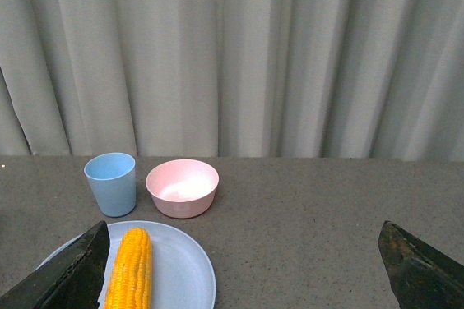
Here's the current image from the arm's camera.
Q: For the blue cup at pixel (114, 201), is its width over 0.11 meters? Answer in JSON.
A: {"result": false}
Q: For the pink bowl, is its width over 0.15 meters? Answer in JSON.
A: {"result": false}
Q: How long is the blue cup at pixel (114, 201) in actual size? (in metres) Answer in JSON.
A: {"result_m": 0.103}
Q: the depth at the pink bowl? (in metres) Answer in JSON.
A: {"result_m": 0.591}
